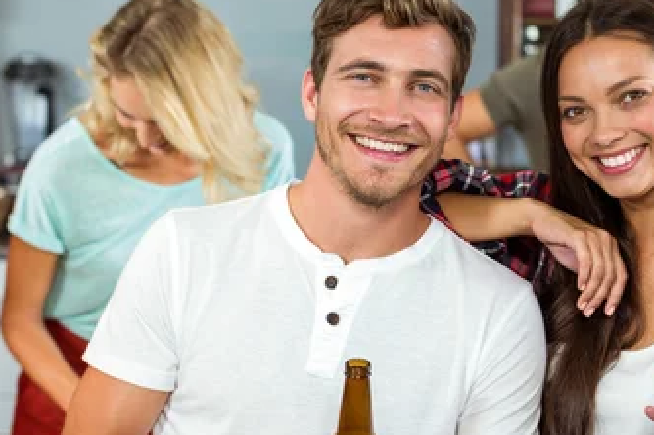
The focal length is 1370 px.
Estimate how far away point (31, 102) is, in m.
4.406
